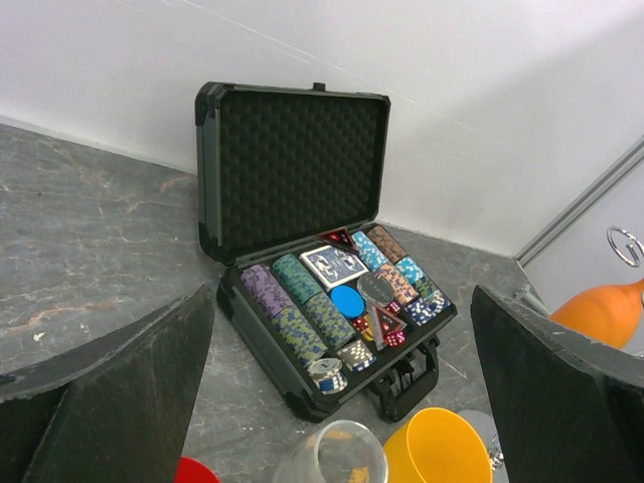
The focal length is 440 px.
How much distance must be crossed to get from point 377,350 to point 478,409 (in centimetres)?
20.9

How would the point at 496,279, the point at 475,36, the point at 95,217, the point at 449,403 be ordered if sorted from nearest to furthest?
1. the point at 95,217
2. the point at 449,403
3. the point at 475,36
4. the point at 496,279

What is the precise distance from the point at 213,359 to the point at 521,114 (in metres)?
0.669

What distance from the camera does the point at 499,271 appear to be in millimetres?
959

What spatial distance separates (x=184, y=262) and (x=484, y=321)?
1.656 feet

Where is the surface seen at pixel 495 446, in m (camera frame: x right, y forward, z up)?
(0.229, 0.556, -0.271)

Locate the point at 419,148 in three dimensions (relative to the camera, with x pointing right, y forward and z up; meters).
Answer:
(0.180, 0.794, 0.172)

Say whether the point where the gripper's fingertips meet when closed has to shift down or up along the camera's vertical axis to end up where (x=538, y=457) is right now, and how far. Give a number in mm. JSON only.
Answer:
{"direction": "down", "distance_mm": 30}

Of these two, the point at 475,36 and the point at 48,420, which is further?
the point at 475,36

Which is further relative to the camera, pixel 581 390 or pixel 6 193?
pixel 6 193

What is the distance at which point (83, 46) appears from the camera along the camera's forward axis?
0.586m

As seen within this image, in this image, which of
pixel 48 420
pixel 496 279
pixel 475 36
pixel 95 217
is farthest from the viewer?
pixel 496 279

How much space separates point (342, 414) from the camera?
0.527 metres

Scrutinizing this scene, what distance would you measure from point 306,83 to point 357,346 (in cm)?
40.7

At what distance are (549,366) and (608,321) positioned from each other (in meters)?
0.476

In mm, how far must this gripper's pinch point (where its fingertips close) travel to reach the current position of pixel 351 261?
495

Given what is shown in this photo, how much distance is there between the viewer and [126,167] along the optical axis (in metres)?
0.654

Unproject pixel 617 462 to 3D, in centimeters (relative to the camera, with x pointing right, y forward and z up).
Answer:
(4.8, 6.7, -3.6)

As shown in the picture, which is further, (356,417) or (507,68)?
(507,68)

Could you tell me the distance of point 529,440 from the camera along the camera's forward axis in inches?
3.89

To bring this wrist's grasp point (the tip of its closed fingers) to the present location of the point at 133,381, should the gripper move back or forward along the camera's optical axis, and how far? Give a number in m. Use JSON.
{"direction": "back", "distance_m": 0.055}

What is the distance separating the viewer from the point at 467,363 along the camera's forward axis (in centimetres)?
69.1

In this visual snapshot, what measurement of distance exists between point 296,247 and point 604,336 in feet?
1.306

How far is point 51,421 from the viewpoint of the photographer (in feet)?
0.226

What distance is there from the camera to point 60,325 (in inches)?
17.96

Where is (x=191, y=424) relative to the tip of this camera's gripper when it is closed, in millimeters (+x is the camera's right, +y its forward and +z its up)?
(-139, 295, -165)

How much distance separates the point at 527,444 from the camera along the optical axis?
0.100 meters
